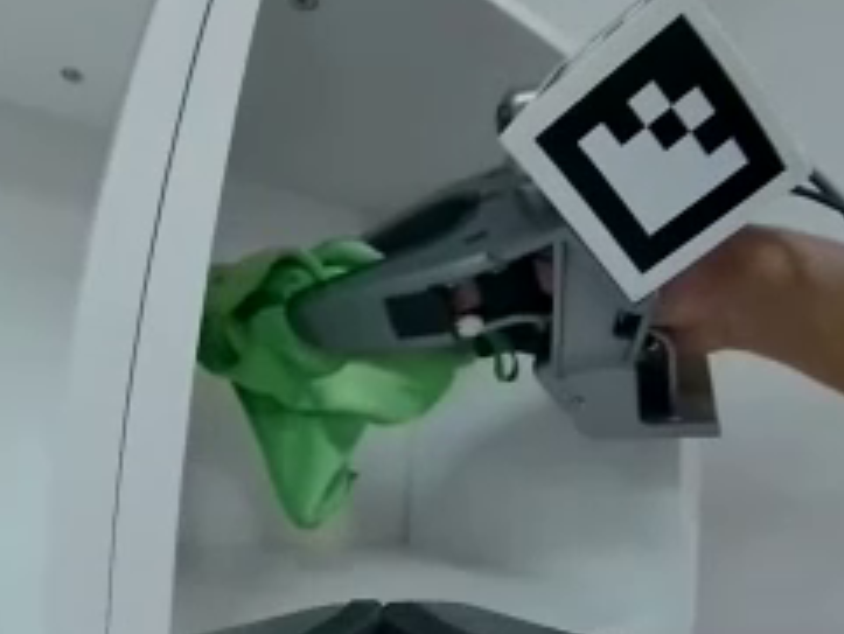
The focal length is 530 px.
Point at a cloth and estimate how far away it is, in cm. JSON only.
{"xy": [281, 376], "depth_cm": 24.6}
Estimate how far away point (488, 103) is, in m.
0.305
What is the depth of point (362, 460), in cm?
43.0
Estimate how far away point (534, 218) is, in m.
0.161
